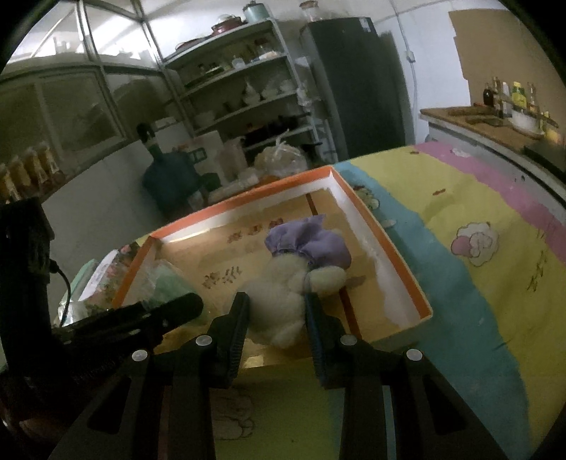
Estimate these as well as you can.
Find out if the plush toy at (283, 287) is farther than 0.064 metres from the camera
Yes.
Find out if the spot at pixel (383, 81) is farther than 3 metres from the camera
No.
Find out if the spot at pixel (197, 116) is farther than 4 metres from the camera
No.
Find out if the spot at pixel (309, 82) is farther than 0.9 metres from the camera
Yes.
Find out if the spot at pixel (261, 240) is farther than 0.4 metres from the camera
No.
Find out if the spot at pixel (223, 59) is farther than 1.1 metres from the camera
Yes.
